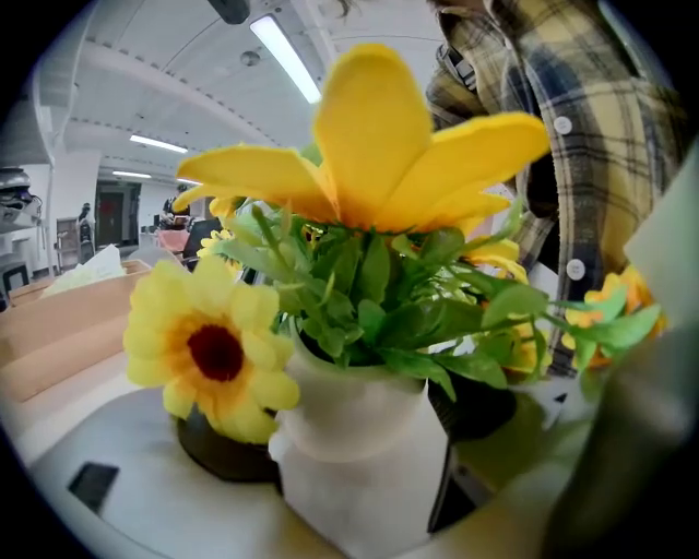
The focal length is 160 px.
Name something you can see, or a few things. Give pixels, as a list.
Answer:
- white flower pot [359,460]

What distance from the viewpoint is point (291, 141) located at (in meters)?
2.765

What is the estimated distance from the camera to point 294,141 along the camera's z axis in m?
2.768
